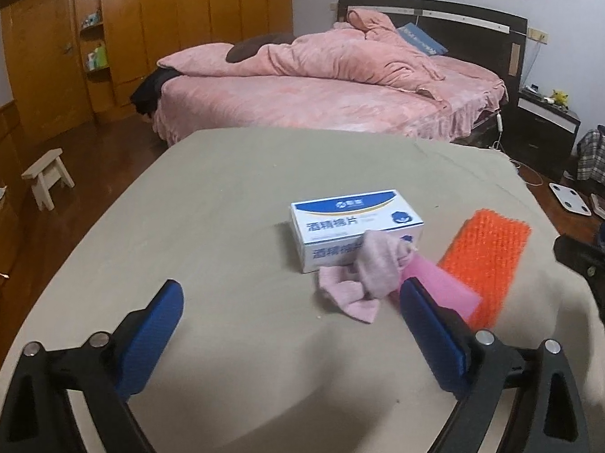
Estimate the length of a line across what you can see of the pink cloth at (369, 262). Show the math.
Actual size ≈ 6.0 cm
Opposite edges: (337, 306), (390, 235)
Size in pixels = √((390 - 337)² + (306 - 235)²) = 89 px
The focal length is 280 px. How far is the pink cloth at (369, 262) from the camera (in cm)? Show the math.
Distance = focal length × actual size / size in pixels = 280 × 6.0 / 89 = 18.9 cm
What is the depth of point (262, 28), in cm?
292.6
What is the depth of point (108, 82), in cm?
229.6
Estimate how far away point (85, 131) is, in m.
2.338
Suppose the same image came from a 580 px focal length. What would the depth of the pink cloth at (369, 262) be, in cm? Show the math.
Distance = focal length × actual size / size in pixels = 580 × 6.0 / 89 = 39.1 cm
